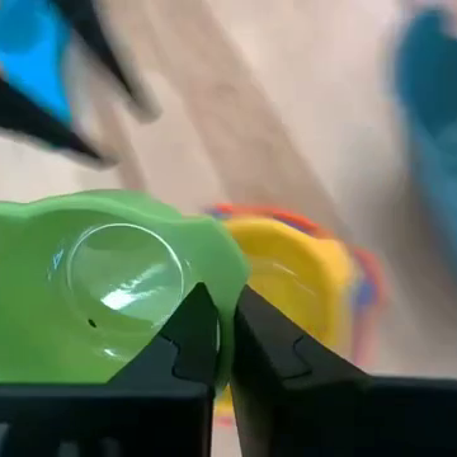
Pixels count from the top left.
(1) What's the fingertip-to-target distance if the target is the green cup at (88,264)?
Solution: 3.9cm.
